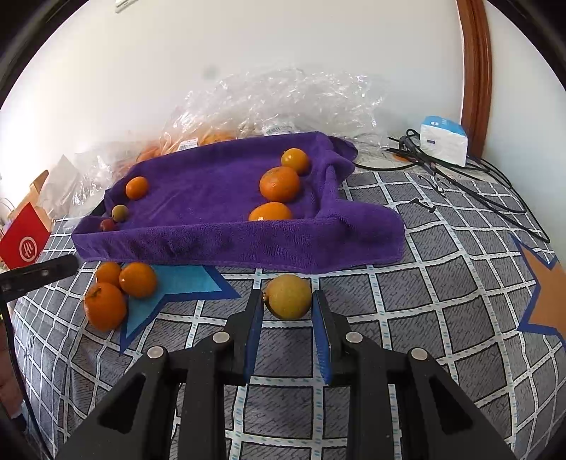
how far away is the point at <416, 357> from the camera in this shot
Report lengths in cm. Round it. Answer in JSON. -> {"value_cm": 6}
Give me the depth of the point at <291, 218>. Report lengths in cm. Round it. Answer in JSON. -> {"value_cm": 17}
Estimate the distance that separates the point at <210, 97> and the point at <268, 370>. Report lengths in cm. Round it. Answer in JSON. -> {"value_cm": 44}
